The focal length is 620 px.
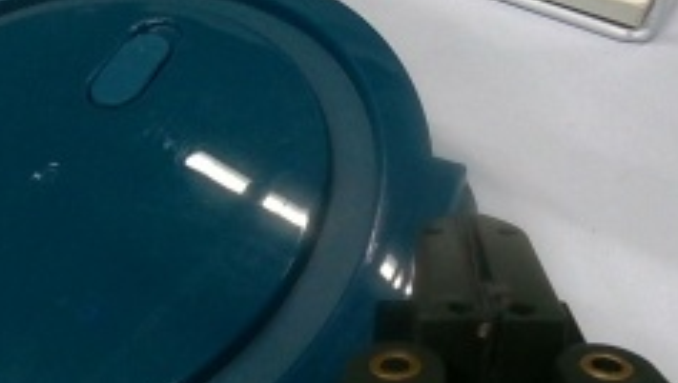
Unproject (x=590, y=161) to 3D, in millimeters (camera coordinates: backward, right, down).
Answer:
(-199, 83, -10)

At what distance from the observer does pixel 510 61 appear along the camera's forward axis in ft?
0.756

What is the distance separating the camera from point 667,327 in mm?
161

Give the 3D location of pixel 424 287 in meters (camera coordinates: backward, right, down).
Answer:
(-0.081, 0.011, 0.013)

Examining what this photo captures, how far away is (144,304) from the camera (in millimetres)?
116

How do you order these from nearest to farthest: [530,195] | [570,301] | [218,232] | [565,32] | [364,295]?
[364,295] → [218,232] → [570,301] → [530,195] → [565,32]

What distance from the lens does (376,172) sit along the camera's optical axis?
4.97 inches

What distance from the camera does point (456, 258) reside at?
0.088 meters

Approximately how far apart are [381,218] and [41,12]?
12.9 cm

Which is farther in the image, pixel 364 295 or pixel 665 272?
pixel 665 272

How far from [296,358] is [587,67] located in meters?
0.176

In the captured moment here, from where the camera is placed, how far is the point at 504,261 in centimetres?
8.5

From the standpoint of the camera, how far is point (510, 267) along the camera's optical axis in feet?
0.275

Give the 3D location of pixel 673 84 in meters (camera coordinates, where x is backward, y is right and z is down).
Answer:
(-0.214, 0.120, -0.039)

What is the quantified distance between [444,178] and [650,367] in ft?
0.204

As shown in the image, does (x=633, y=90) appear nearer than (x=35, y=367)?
No

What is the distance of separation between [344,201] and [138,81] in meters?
0.071

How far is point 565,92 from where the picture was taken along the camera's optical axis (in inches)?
8.59

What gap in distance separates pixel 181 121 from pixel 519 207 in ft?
0.340

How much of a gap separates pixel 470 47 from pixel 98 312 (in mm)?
171

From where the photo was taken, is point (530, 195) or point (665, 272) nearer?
point (665, 272)

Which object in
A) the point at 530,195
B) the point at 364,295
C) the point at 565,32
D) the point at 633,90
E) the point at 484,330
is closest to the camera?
the point at 484,330

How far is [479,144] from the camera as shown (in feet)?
0.684
